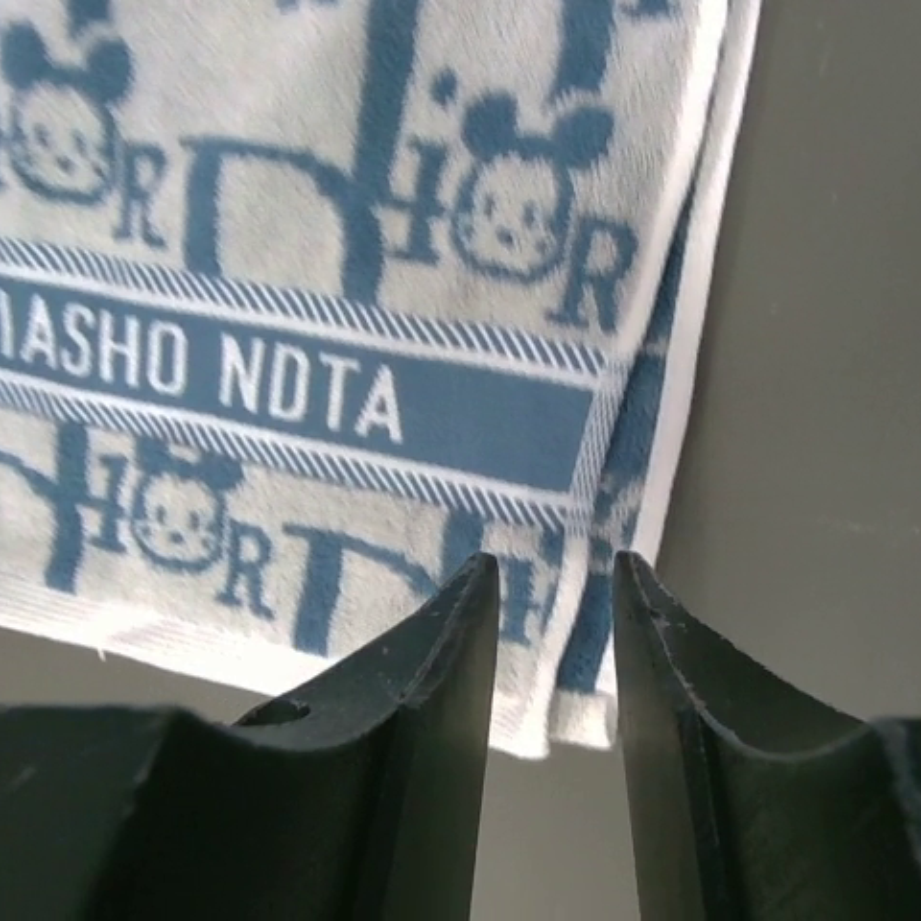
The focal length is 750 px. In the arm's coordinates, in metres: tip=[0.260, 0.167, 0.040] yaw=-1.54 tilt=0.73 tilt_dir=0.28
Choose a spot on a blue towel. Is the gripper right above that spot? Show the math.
Blue towel: pixel (311, 263)
Where the gripper would land: (576, 540)
Offset right in the image ≈ -0.060 m
Offset up in the image ≈ 0.061 m
Image right, in the arm's axes = (cos(yaw), sin(yaw)) = (cos(-1.54), sin(-1.54)) = (0.031, -1.000)
Image up, in the arm's axes = (-sin(yaw), cos(yaw)) = (1.000, 0.031)
Move = offset right × image right + offset up × image up = -0.060 × (0.031, -1.000) + 0.061 × (1.000, 0.031) = (0.059, 0.062) m
Goal = tip + move = (0.260, 0.167) + (0.059, 0.062) = (0.319, 0.229) m
Length of the move = √(0.059² + 0.062²) = 0.086 m
Lined up (within 0.02 m)? 0.086 ≥ 0.02, so no
